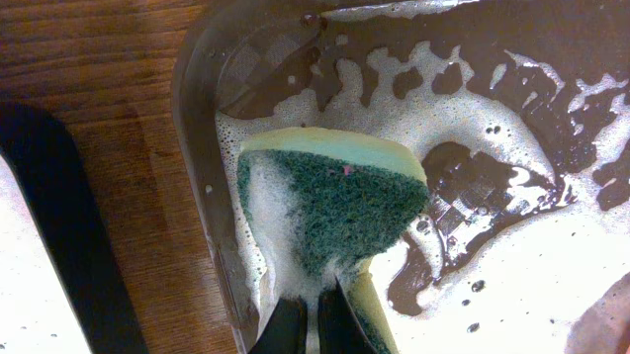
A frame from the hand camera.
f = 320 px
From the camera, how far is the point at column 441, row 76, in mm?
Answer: The point at column 441, row 76 sits about 137 mm away.
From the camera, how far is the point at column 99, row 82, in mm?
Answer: The point at column 99, row 82 sits about 124 mm away.
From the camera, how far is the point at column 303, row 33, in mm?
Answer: The point at column 303, row 33 sits about 125 mm away.
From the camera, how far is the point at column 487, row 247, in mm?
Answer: The point at column 487, row 247 sits about 171 mm away.
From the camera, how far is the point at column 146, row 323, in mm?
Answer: The point at column 146, row 323 sits about 164 mm away.
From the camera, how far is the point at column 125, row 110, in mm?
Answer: The point at column 125, row 110 sits about 128 mm away.
